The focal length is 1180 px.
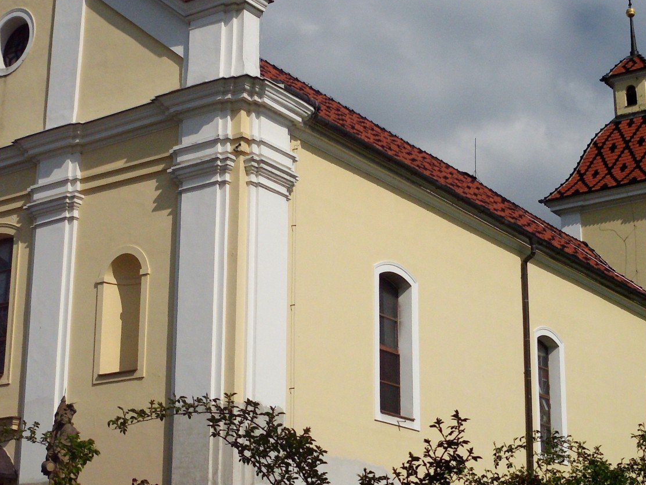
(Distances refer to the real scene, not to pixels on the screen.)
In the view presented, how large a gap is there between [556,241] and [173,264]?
38.6 ft

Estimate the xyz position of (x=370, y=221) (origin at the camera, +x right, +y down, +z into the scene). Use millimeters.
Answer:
(725, -317, 18213)

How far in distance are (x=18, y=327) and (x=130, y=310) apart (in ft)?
6.52

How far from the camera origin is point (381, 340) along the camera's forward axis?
712 inches

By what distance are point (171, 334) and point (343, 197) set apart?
3506mm

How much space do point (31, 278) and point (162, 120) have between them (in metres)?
3.28

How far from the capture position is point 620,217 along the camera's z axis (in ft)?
112

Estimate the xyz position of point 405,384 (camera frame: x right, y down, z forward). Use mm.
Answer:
(1279, 2194, 18322)

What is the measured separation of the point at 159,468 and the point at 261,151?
4.47m

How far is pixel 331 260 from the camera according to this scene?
56.6 ft

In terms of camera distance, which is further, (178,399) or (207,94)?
(207,94)

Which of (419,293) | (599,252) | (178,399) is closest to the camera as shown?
(178,399)

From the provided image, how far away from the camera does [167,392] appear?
15.9m

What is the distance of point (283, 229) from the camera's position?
16389 mm

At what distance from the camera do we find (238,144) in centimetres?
1621

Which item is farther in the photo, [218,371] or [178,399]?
[218,371]

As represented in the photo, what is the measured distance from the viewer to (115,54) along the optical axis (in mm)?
18311

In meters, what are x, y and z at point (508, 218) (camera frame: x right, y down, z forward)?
(3.54, -0.46, 22.66)

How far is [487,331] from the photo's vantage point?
20684mm

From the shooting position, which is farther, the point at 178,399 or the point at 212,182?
the point at 212,182

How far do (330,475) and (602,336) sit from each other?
11.0m

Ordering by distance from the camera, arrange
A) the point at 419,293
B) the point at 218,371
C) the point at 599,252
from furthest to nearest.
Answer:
the point at 599,252 → the point at 419,293 → the point at 218,371

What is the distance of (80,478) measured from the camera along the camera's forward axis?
1629cm
